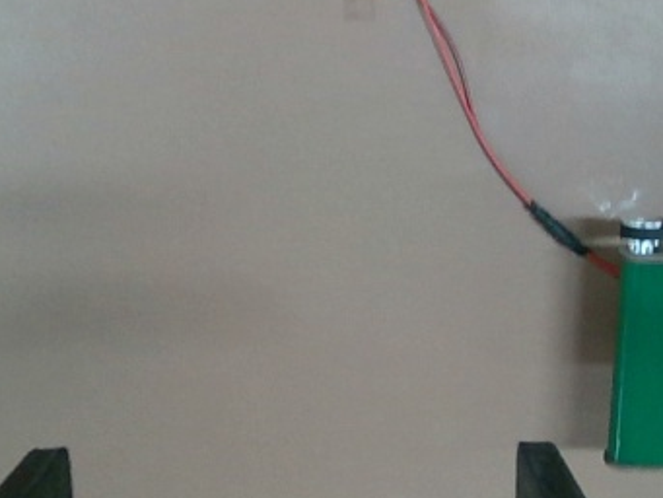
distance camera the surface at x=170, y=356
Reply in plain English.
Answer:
The depth of the surface at x=170, y=356 is 60.3 centimeters.
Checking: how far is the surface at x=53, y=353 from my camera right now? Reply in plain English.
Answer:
The surface at x=53, y=353 appears at a camera distance of 60.2 centimeters.
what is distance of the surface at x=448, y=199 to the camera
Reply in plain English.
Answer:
The image puts the surface at x=448, y=199 at a depth of 57.5 centimeters.
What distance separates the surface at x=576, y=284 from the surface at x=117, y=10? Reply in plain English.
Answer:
The distance from the surface at x=576, y=284 to the surface at x=117, y=10 is 40.6 centimeters.
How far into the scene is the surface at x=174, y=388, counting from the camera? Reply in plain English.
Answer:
The camera sees the surface at x=174, y=388 at a depth of 60.9 centimeters.
